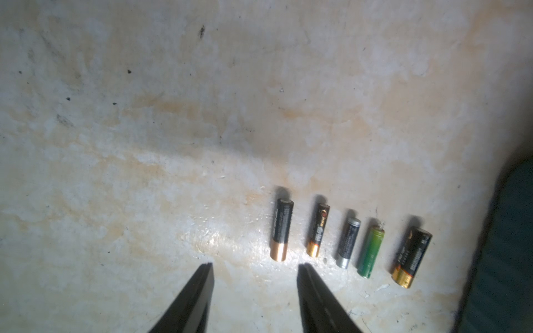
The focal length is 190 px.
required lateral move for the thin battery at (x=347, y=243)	Right
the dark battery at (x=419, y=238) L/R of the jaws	Right
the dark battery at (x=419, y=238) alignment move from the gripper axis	13.1 centimetres to the right, 3.1 centimetres down
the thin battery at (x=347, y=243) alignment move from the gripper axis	7.4 centimetres to the right, 3.8 centimetres down
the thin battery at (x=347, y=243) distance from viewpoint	15.8 centimetres
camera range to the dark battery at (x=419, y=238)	15.3 centimetres
